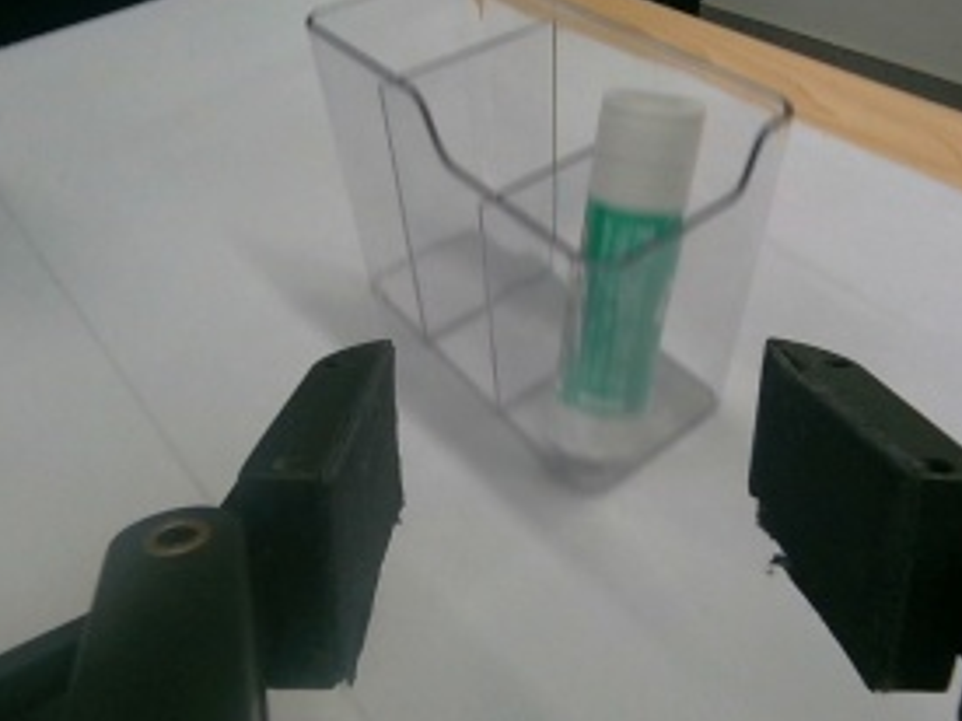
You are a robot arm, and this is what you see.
1. For my lab report, what is the width of the organizer seen at (470, 68)?
13.0 centimetres
2. What's the distance to the organizer seen at (470, 68) from the camera position?
21.0 centimetres
